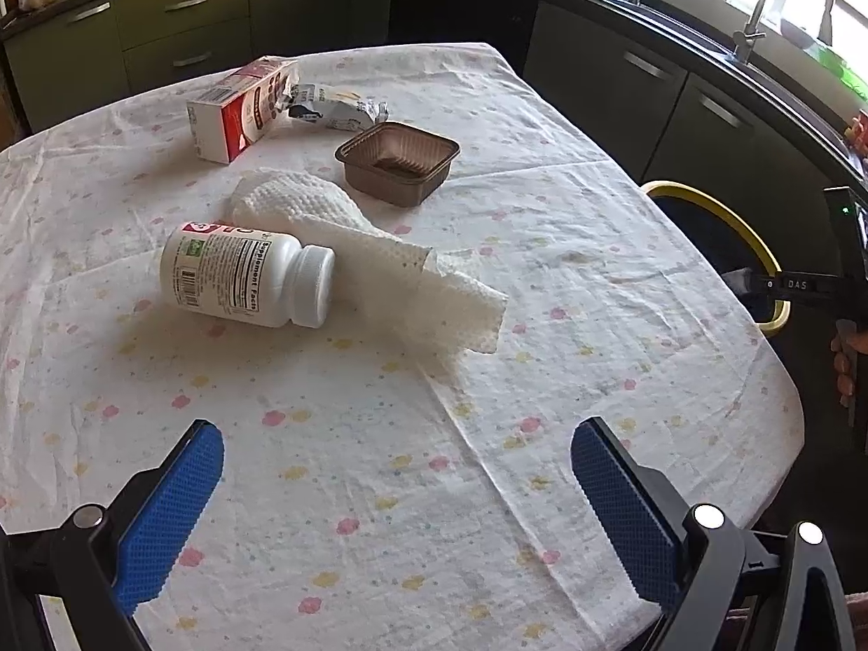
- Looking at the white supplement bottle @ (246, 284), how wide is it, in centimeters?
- About 4.5cm.
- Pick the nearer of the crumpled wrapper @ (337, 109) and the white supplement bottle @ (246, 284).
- The white supplement bottle.
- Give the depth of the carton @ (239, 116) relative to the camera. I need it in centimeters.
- About 29.1cm.
